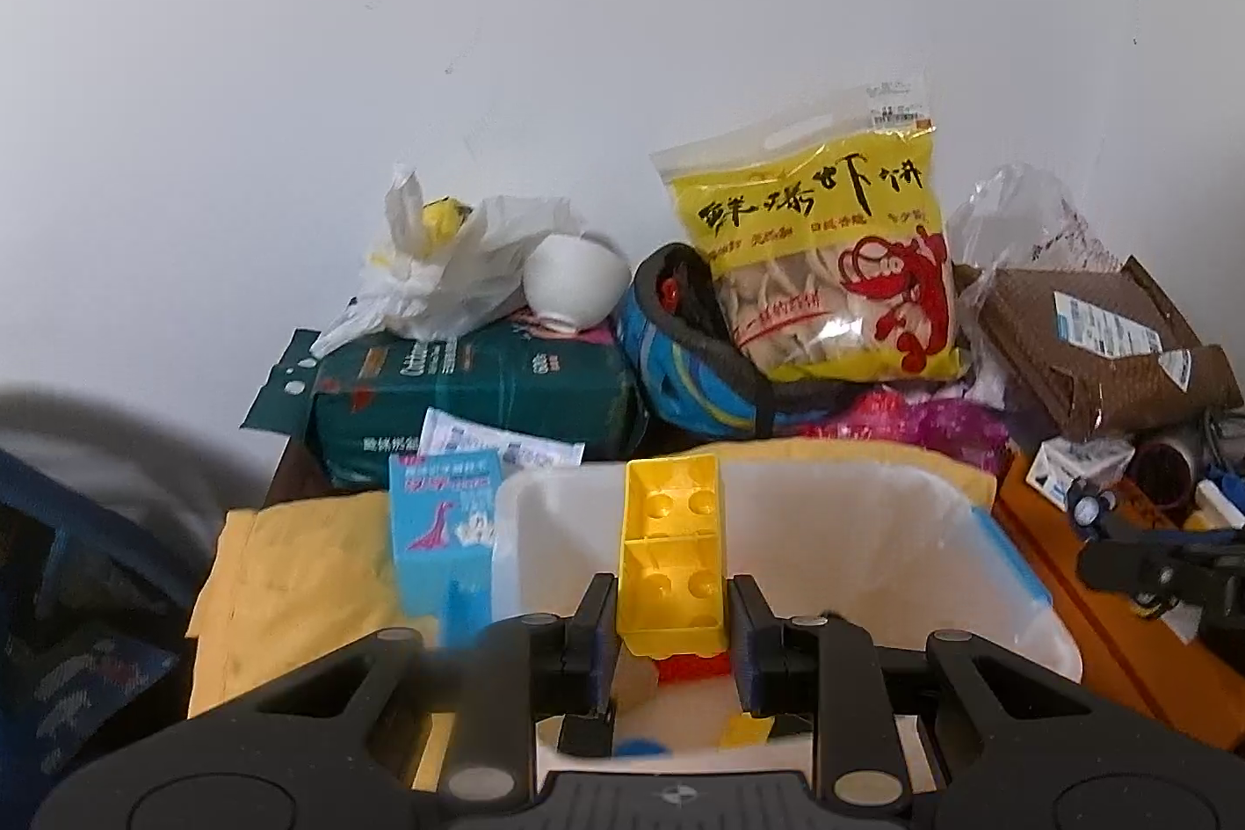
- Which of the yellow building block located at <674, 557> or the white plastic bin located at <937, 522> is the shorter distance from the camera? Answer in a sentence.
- The yellow building block is closest.
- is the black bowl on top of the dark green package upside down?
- The bowl on the dark green package is white, not black.
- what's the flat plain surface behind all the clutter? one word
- Wall
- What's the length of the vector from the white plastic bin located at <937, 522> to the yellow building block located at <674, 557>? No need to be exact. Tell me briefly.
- 29 centimeters or so.
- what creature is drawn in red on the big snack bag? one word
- Shrimp
